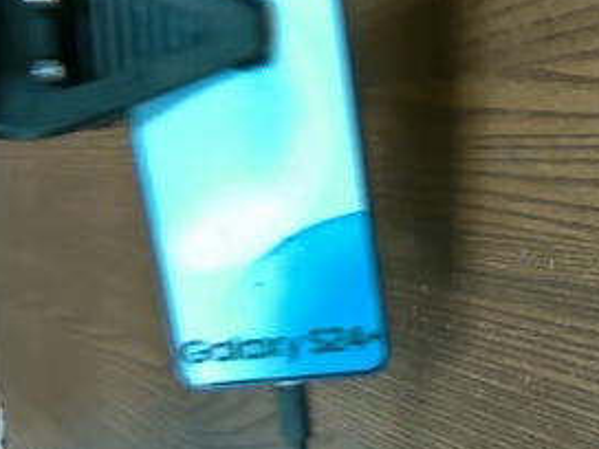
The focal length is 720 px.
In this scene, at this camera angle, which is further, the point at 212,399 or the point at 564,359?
the point at 212,399

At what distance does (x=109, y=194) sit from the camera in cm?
57.8

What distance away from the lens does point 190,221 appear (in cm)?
24.9

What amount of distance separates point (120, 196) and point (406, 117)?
316mm

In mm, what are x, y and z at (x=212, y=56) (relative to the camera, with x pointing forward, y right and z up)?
(226, -25, 51)

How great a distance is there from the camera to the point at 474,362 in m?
0.27

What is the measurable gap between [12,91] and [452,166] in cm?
15.1

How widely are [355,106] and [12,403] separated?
736mm

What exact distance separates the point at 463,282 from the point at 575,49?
0.312ft

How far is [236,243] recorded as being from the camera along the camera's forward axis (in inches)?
9.68

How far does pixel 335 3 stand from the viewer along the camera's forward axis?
0.736ft

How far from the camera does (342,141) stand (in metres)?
0.23

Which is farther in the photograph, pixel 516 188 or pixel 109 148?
pixel 109 148

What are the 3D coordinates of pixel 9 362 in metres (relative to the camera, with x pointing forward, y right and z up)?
(0.843, -0.317, -0.155)

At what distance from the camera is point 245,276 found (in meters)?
0.25

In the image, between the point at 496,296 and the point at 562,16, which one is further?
the point at 496,296

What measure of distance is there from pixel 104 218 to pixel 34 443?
327 mm

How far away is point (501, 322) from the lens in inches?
10.00

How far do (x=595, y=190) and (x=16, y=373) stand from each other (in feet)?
2.42

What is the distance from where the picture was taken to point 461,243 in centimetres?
27.1

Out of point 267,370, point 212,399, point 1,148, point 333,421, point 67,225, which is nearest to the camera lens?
point 267,370

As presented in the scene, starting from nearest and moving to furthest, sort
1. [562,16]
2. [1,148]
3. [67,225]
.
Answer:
1. [562,16]
2. [67,225]
3. [1,148]

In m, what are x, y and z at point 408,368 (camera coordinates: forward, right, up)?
(0.296, 0.046, -0.061)
